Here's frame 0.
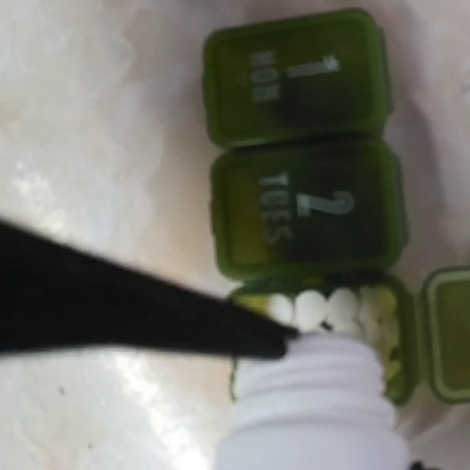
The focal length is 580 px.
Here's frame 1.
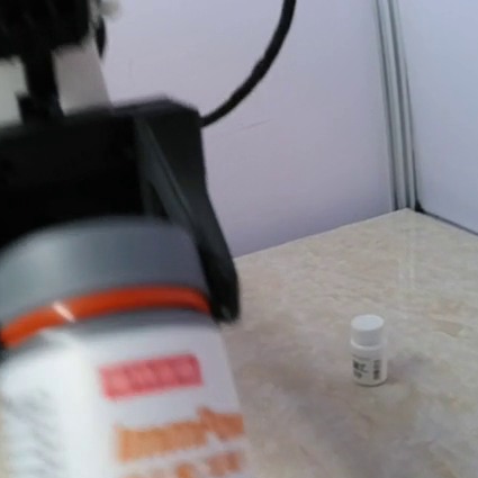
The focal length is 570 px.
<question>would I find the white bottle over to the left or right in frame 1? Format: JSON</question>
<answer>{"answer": "right"}</answer>
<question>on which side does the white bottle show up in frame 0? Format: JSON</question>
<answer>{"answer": "right"}</answer>
